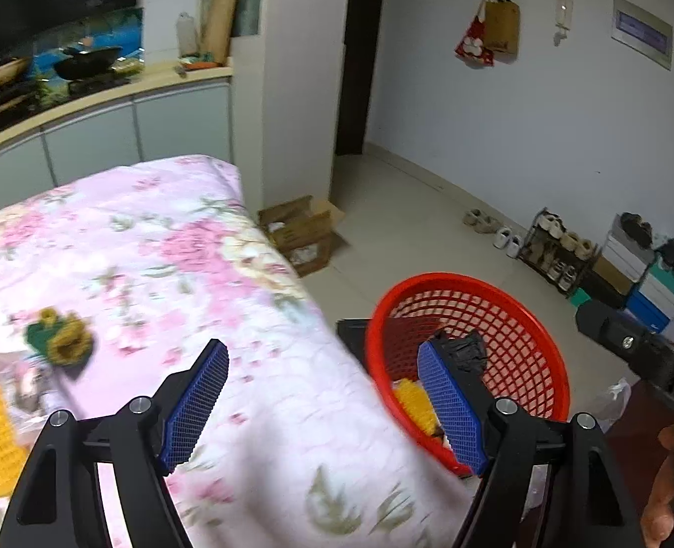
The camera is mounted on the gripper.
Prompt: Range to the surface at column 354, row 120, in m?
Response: 2.203 metres

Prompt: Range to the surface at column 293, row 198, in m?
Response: 1.196 metres

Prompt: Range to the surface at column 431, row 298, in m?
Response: 0.311 metres

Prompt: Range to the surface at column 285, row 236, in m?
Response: 1.082 metres

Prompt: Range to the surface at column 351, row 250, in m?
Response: 1.421 metres

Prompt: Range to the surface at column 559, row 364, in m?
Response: 0.234 metres

